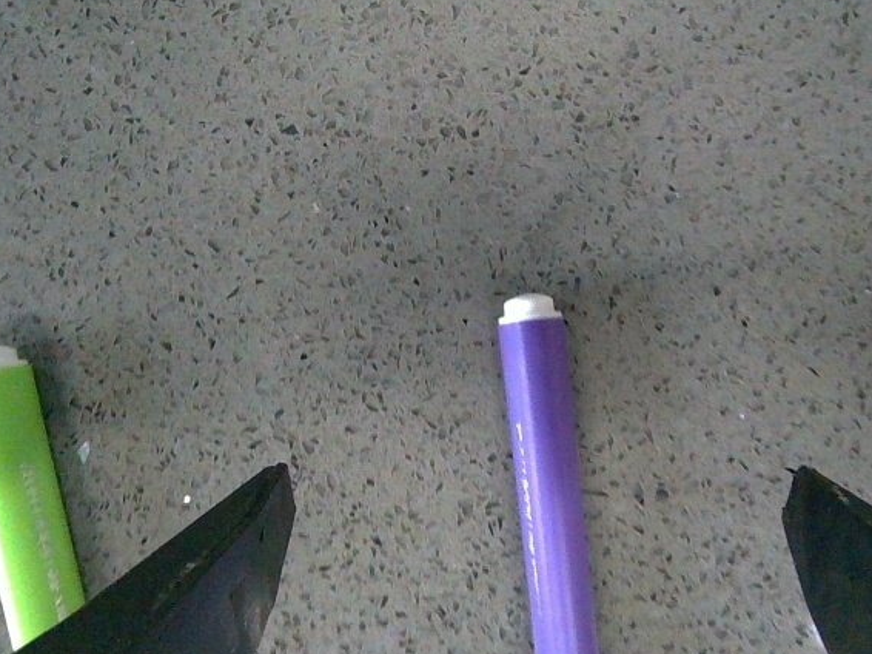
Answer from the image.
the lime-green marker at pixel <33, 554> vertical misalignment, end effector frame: down: 4 centimeters
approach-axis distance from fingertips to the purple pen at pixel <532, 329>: 5 centimeters
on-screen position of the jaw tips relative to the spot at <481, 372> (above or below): below
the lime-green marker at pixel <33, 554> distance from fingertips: 13 centimeters
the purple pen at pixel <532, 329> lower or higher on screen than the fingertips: higher
